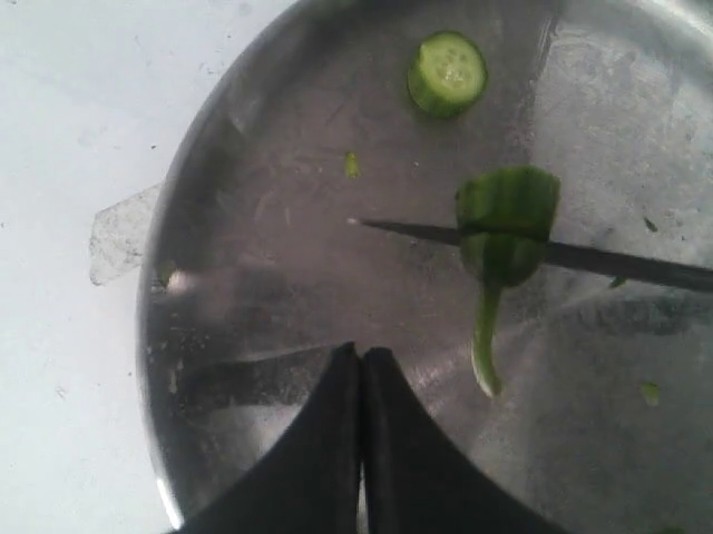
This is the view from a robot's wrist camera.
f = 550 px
**Is the small green scrap at (650,389) less or more of a hazard to an arm working on the left side of the view than to one on the right?**
less

**In a left-right mirrored copy of the photo, which side of the small green scrap at (650,389) is the vegetable at (447,80) on, left or right?**
right

